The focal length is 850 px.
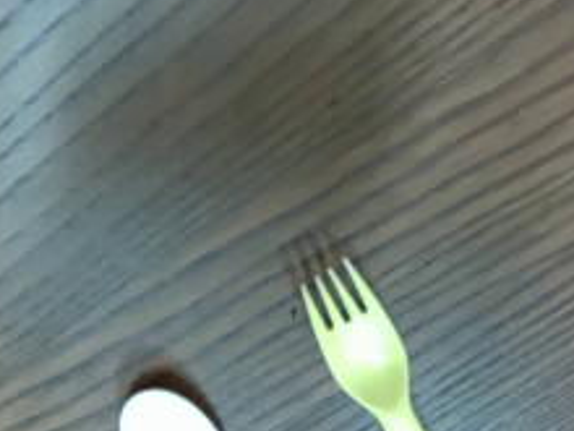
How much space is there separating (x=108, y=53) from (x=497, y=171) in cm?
12.9

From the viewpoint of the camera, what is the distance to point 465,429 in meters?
0.305

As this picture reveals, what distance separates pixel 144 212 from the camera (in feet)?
0.890

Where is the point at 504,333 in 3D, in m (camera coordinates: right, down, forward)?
(0.072, 0.040, 0.297)

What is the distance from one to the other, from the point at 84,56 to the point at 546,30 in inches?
5.59

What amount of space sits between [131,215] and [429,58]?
0.345 ft

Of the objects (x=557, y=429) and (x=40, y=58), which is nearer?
(x=40, y=58)

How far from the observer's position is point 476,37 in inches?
10.64

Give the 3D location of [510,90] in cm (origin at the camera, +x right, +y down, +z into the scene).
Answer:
(6.8, -3.9, 27.6)

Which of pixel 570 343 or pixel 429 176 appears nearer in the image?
pixel 429 176

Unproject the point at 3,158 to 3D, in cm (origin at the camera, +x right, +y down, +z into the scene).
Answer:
(-9.0, -1.8, 26.1)

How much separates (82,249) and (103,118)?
0.044 m

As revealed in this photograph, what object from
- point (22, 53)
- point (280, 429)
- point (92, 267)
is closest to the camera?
point (22, 53)

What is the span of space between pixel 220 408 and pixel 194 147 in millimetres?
92

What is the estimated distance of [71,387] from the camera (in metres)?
0.283

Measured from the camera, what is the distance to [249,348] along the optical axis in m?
0.287

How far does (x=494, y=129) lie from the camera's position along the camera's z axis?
0.278 meters

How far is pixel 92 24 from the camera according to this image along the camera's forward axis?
25.4 centimetres

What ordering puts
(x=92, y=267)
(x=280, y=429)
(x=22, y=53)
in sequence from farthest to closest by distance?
1. (x=280, y=429)
2. (x=92, y=267)
3. (x=22, y=53)

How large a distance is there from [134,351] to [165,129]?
7.6cm

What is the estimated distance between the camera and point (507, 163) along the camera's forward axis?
28.2cm

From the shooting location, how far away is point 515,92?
10.88 inches

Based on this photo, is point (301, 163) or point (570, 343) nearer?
point (301, 163)
